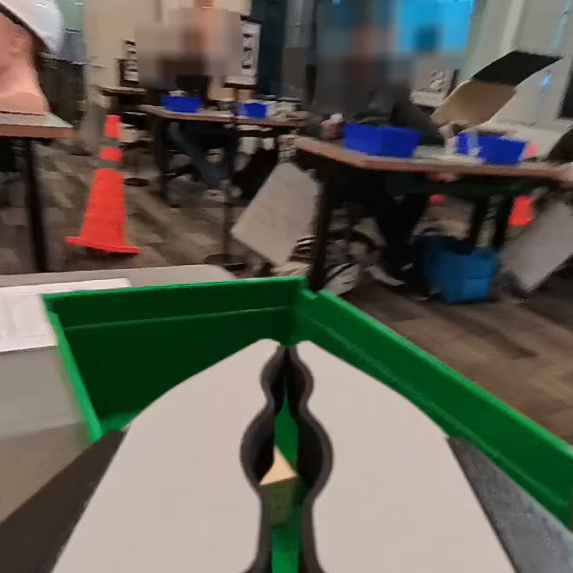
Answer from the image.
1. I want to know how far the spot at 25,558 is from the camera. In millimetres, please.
68 millimetres.
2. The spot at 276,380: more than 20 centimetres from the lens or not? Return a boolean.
False
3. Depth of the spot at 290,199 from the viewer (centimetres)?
283.2 centimetres.
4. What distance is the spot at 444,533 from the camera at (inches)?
2.9 inches.
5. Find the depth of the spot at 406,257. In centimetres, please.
319.7 centimetres.
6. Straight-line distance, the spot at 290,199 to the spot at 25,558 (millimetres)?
2798 millimetres.
